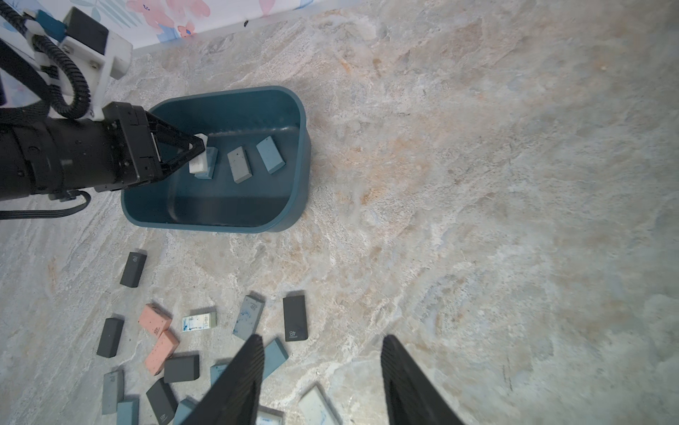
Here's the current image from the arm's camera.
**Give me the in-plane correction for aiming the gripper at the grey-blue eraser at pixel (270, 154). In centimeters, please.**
7.7 centimeters to the left, 0.9 centimeters up

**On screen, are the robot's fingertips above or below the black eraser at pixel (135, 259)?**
Below

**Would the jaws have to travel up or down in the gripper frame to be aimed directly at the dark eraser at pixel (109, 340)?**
Down

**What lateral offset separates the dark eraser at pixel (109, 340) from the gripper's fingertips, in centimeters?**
29.8 centimeters to the left

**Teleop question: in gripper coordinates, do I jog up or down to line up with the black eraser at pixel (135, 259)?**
Down

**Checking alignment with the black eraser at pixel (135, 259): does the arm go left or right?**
Left

